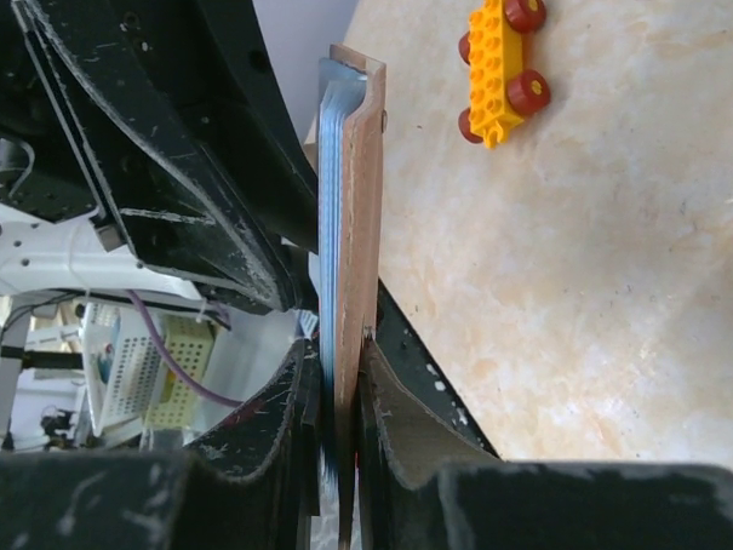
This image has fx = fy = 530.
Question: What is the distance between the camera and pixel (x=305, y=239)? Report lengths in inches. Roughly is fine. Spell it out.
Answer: Seven inches

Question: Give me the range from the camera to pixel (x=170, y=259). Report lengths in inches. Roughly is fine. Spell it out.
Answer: Eight inches

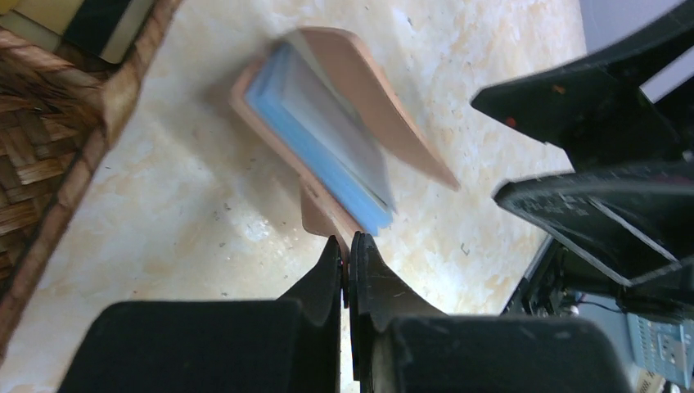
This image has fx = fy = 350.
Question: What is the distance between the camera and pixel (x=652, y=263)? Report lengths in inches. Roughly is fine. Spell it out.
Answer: Six inches

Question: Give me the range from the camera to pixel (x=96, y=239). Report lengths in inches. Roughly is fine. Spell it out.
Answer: Six inches

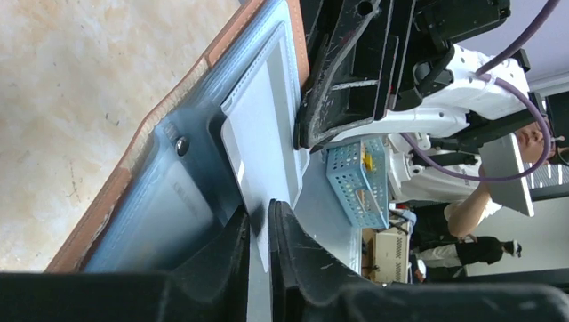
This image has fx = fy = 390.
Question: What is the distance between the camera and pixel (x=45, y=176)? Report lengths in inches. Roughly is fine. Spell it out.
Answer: Eleven inches

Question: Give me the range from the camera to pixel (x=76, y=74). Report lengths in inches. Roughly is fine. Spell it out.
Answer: Twelve inches

